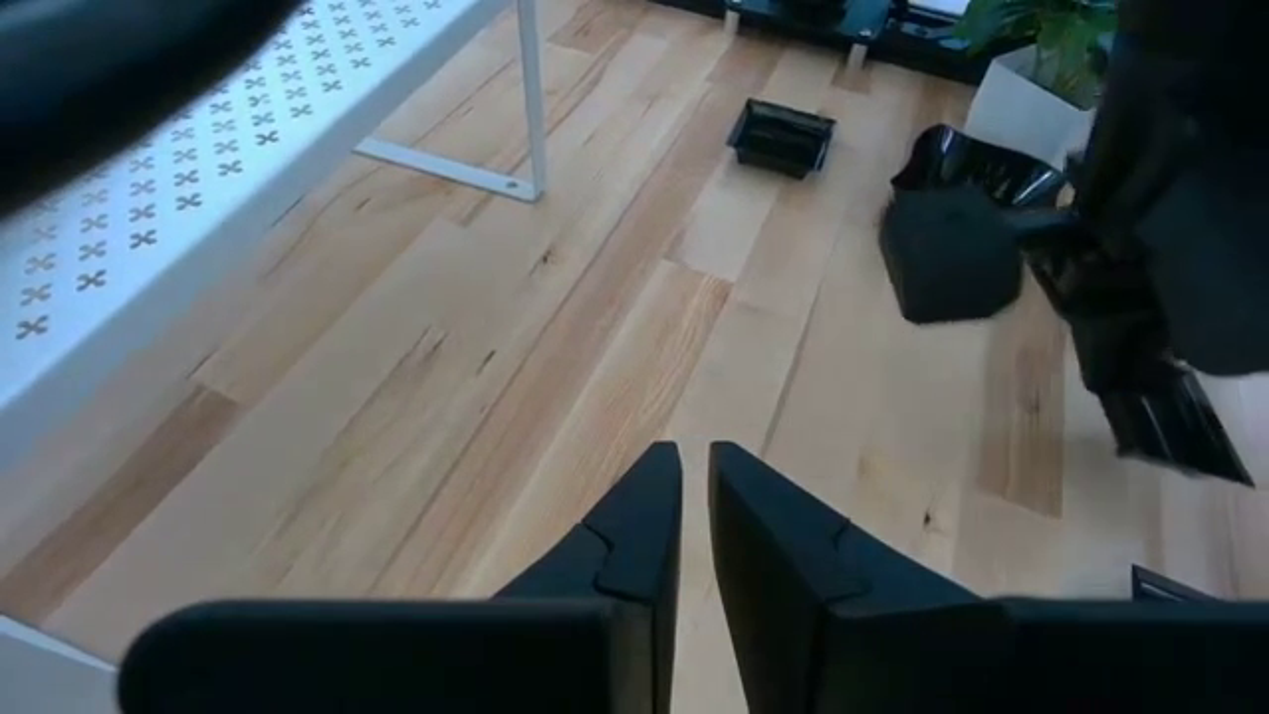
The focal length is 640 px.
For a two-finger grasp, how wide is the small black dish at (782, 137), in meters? 0.063 m
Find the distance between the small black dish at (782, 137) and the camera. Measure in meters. 0.424 m
